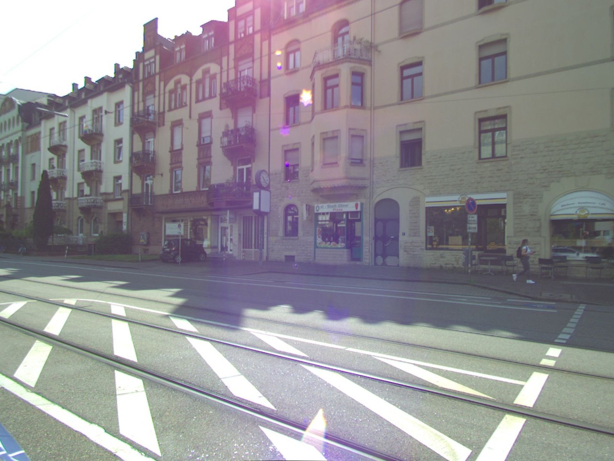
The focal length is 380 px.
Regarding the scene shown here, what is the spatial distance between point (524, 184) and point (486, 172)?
1.62m

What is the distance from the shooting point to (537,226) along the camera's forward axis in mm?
16966

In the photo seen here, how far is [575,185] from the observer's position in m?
16.2

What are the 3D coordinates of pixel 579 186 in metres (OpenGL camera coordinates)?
(11.10, 1.74, -16.17)

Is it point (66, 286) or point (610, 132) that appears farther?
point (610, 132)

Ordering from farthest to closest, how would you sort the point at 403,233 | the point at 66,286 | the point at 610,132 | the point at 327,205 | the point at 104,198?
the point at 104,198, the point at 327,205, the point at 403,233, the point at 610,132, the point at 66,286

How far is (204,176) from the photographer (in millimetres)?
29616

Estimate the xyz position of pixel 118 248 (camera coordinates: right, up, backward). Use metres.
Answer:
(-16.59, -1.51, -32.83)

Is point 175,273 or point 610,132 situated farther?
point 175,273

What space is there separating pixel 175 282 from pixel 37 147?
45890 millimetres

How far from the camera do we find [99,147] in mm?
37791

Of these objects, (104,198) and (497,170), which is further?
(104,198)

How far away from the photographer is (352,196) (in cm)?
2172

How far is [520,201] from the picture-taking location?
17299 millimetres

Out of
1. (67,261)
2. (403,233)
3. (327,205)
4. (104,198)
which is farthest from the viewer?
(104,198)

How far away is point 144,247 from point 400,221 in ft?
75.4

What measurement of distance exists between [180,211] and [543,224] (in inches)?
912

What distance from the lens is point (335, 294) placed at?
12001 millimetres

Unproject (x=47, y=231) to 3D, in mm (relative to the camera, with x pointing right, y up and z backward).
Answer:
(-23293, -84, -33263)

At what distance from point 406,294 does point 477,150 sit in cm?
934

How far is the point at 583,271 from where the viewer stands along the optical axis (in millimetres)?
15996

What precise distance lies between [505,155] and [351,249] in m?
8.95

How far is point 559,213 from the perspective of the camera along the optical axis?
15837mm
